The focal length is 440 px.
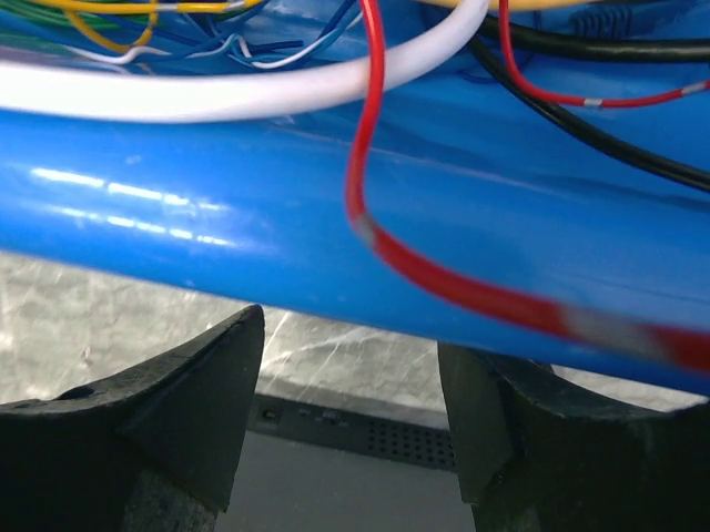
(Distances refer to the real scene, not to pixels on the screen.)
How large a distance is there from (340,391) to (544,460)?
0.141 m

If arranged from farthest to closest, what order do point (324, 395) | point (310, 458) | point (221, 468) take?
point (324, 395)
point (310, 458)
point (221, 468)

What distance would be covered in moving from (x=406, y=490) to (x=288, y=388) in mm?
65

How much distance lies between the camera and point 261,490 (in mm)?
181

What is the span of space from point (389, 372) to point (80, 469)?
0.143 m

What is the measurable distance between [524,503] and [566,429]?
0.085 feet

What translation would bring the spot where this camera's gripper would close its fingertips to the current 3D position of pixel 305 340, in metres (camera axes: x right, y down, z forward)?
(-0.019, 0.015, 0.037)

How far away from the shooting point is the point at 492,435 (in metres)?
0.084

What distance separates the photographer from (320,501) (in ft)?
0.594

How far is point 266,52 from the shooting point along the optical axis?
14.7 cm

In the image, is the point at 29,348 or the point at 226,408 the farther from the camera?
the point at 29,348

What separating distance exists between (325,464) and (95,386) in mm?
115

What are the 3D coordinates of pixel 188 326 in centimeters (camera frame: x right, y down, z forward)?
(-7.5, 2.7, 18.7)

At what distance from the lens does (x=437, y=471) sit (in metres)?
0.175

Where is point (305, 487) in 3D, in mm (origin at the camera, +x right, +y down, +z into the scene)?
(-24, 92, 179)

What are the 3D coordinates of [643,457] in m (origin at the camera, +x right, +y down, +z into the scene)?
(0.029, 0.020, 0.044)

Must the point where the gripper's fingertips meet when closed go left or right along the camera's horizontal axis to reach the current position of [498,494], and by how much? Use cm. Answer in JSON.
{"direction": "right", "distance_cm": 3.1}

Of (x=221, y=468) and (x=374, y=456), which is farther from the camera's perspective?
(x=374, y=456)

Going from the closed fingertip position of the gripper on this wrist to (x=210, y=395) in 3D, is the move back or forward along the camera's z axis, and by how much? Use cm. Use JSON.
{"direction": "back", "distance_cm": 5.0}

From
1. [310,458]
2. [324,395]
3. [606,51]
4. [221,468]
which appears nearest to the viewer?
[221,468]

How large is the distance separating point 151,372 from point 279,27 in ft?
0.387

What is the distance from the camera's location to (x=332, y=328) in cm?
18.4

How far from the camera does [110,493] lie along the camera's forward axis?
6.4 cm

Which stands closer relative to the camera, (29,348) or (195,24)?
(195,24)

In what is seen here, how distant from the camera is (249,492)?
18.1 centimetres

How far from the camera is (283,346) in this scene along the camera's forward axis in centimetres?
18.8

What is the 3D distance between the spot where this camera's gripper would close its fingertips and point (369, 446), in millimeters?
65
